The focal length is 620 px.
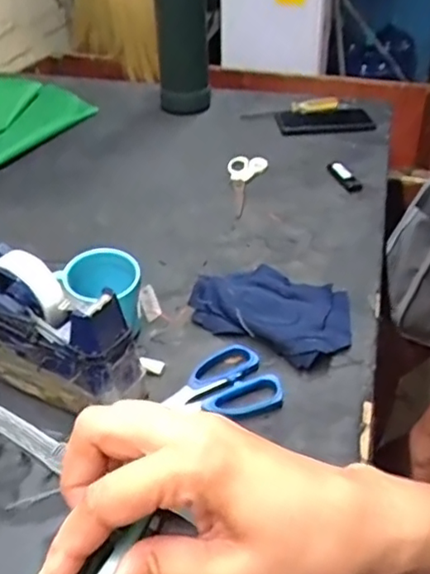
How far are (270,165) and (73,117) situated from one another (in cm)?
39.0

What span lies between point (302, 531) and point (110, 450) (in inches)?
3.05

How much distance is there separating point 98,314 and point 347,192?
1.632 ft

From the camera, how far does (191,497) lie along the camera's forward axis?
21.6 cm

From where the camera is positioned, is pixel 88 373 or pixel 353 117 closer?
pixel 88 373

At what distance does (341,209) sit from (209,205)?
0.183 m

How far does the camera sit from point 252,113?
3.673 ft

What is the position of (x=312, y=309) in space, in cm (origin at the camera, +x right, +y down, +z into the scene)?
(10.4, 2.4, 66.3)

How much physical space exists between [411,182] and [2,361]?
0.897m

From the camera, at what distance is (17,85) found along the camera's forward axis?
1.130 metres

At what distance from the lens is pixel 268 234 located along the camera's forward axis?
0.809m

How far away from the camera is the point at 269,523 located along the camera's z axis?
215 millimetres

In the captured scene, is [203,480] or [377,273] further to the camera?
[377,273]

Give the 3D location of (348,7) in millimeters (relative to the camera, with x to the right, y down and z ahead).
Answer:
(555, -1164, 2564)

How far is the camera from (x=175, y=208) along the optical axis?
87.3 cm

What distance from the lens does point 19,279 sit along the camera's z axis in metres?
0.564

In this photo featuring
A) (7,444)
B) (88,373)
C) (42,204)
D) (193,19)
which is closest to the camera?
(7,444)

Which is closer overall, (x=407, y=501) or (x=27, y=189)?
(x=407, y=501)

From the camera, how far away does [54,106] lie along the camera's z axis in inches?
44.01

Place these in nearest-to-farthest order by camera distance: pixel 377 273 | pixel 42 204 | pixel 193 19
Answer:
pixel 377 273 → pixel 42 204 → pixel 193 19

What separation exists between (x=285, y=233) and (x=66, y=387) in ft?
1.197

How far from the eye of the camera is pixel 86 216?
0.864 metres

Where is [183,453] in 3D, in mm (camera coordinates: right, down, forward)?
(-11, 58, 220)
